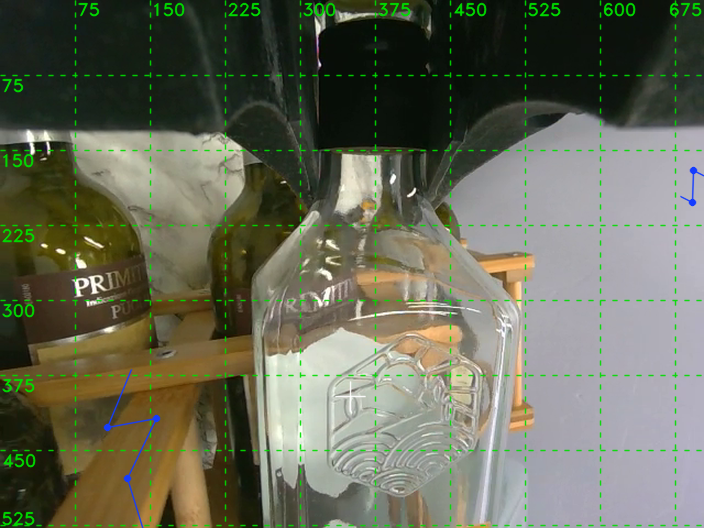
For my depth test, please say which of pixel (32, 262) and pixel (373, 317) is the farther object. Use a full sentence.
Out of pixel (32, 262) and pixel (373, 317), the one further from the camera is pixel (32, 262).
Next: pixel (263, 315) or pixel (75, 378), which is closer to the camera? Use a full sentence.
In the depth comparison of pixel (263, 315) and pixel (75, 378), the closer one is pixel (263, 315).
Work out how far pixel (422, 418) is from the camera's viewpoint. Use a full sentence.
In this image, the depth of pixel (422, 418) is roughly 117 mm.
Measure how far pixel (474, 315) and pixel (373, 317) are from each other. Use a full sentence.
The distance of pixel (474, 315) from pixel (373, 317) is about 27 mm.
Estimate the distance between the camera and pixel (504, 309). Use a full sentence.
As far as I can tell, pixel (504, 309) is 117 mm from the camera.
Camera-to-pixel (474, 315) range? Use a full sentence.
From the viewpoint of this photo, pixel (474, 315) is 115 mm away.
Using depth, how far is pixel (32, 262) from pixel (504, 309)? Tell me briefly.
Straight-line distance, pixel (32, 262) to pixel (504, 309): 173 mm.
